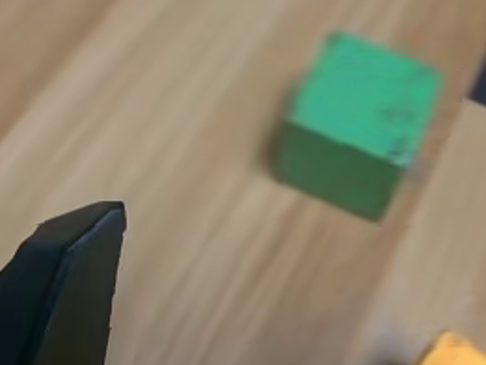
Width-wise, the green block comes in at 4 centimetres.
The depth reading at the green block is 22 centimetres.
